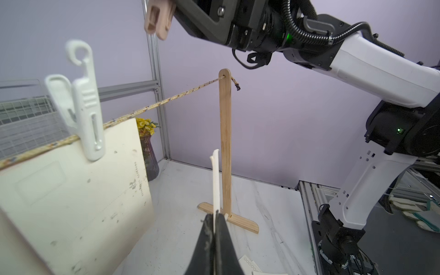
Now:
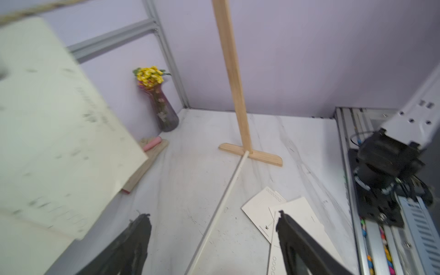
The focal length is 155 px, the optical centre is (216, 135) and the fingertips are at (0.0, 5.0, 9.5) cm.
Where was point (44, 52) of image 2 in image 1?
[127, 139]
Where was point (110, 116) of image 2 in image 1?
[144, 183]
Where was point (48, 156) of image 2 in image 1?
[97, 220]
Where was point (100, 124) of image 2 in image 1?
[136, 190]
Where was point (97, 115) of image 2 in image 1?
[137, 183]
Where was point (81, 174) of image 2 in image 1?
[110, 237]
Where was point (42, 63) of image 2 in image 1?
[122, 147]
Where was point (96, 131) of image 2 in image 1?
[132, 196]
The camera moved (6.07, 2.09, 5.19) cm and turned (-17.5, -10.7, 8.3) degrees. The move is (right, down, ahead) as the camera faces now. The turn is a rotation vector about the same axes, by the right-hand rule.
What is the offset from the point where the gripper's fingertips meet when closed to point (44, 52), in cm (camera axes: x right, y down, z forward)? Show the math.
Match in image 1: (127, 139)
Lens distortion: small
Without the rotation = (127, 139) rotated by (17.5, 10.7, -8.3) degrees = (158, 103)
Disparity in x = 158 - 44 = 114 px
Pixels from centre = 158 - 216 = -58 px
Depth = (focal length * move right - pixels from centre * move ahead) / disparity = (155 * 6.07 - (-58) * 5.19) / 114 = (940.85 - (-301.02)) / 114 = 1241.87 / 114 = 10.9 cm
Right of the camera ≈ -12.2 cm
Down from the camera ≈ -5.5 cm
From the fingertips = (right, down, depth) - fingertips = (-12.2, -5.5, 10.9) - (0.0, 5.0, 9.5) = (-12.2, -10.5, 1.4) cm
Between the fingers? no
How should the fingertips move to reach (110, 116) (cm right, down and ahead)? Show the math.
Match in image 1: (144, 183)
Lens distortion: small
Without the rotation = (144, 183) rotated by (17.5, 10.7, -8.3) degrees = (183, 140)
Disparity in x = 183 - 110 = 73 px
Pixels from centre = 183 - 216 = -33 px
Depth = (focal length * move right - pixels from centre * move ahead) / disparity = (155 * 6.07 - (-33) * 5.19) / 73 = (940.85 - (-171.27)) / 73 = 1112.12 / 73 = 15.2 cm
Right of the camera = (x - centre x) * depth / focal length = (110 - 216) * 15.2 / 155 = -10.4 cm
Down from the camera = (y - centre y) * depth / focal length = (116 - 135) * 15.2 / 155 = -1.9 cm
From the fingertips = (right, down, depth) - fingertips = (-10.4, -1.9, 15.2) - (0.0, 5.0, 9.5) = (-10.4, -6.9, 5.7) cm
Between the fingers? no
